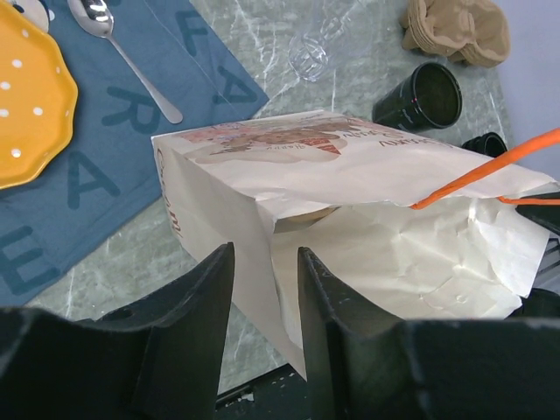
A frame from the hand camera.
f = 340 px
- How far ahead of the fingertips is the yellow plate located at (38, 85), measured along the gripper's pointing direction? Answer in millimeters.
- Around 223mm.
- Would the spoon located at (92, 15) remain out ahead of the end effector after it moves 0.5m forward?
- No.
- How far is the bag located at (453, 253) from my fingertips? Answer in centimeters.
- Around 19.4cm.
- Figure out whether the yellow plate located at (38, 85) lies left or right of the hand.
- Left.
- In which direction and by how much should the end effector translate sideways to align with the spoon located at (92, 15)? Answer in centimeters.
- 19.3cm left.
